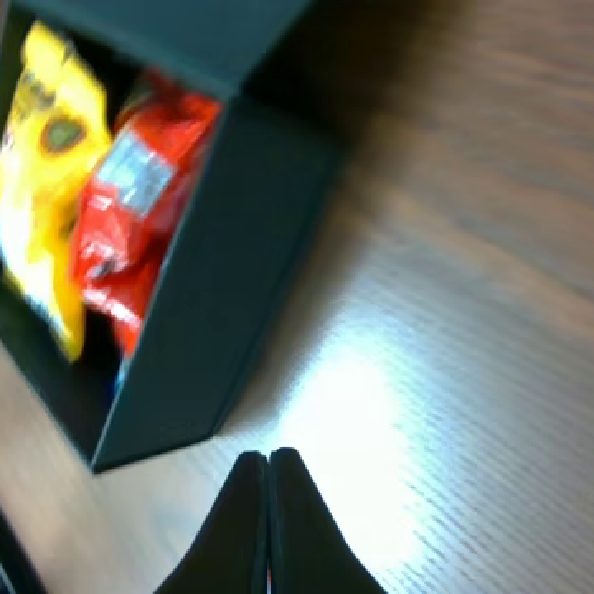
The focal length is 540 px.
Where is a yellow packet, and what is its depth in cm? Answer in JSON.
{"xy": [58, 139], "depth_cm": 27.0}
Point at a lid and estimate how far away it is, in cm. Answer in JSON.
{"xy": [202, 38], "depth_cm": 20.5}
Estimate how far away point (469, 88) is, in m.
0.214
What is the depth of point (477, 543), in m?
0.215
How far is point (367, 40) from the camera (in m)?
0.243
